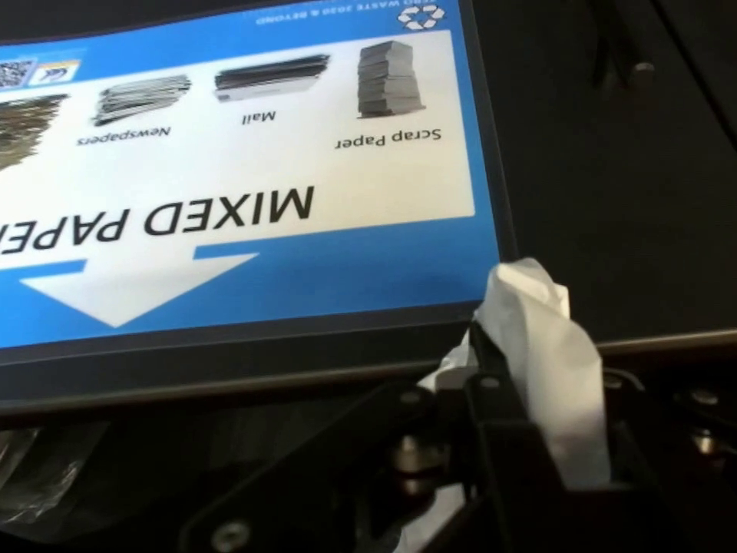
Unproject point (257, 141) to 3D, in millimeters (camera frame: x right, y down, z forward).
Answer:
(-51, -63, 269)

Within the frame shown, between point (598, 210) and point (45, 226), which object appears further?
point (45, 226)

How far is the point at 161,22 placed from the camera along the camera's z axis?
1.166 ft

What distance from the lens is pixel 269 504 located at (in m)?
0.09

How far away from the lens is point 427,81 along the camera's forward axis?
0.27m

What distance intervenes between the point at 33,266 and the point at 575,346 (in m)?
0.22

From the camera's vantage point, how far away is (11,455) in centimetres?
34.2

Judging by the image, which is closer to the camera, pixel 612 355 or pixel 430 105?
pixel 612 355

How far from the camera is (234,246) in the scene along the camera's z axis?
0.23 metres

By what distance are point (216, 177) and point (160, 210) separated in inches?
1.11

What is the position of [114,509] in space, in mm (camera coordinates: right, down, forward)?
(-186, 172, 430)

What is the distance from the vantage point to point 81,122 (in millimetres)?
304

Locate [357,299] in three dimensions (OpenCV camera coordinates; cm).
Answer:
(-0.4, 0.9, 20.5)

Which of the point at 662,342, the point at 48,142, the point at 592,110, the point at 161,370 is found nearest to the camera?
the point at 662,342

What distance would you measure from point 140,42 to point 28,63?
67mm

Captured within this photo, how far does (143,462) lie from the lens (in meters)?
0.45

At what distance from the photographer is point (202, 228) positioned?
241 millimetres

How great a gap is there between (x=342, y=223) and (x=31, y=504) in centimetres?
29.0

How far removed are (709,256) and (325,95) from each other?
187 mm

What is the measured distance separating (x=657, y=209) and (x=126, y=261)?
0.688 feet

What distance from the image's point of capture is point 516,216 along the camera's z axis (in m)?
0.21

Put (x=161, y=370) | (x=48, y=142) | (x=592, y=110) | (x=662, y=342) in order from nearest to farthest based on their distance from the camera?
1. (x=662, y=342)
2. (x=161, y=370)
3. (x=592, y=110)
4. (x=48, y=142)

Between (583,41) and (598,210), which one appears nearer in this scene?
(598,210)
